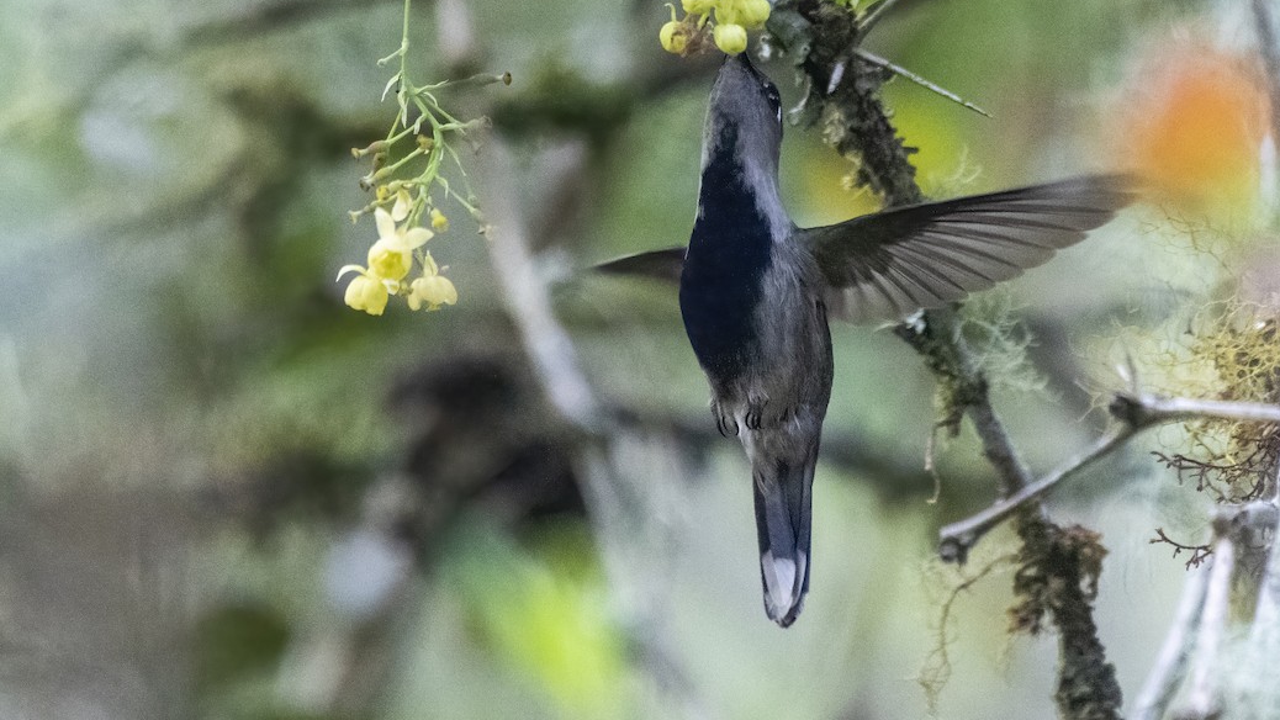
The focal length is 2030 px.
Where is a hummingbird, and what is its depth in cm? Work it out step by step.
Pixel: (820, 284)
Opposite edges: (718, 425), (1078, 178)
Span in the image = √((1078 − 718)² + (425 − 178)²) = 437 px
Physical span ≈ 8.1 cm
Distance = focal length × physical span ÷ span in the image = 2030 × 8.1 ÷ 437 = 37.6 cm
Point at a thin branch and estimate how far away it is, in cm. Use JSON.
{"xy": [1157, 417], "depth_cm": 31.6}
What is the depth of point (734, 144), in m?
0.35
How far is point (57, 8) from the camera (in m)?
0.58
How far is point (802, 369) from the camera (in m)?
0.39
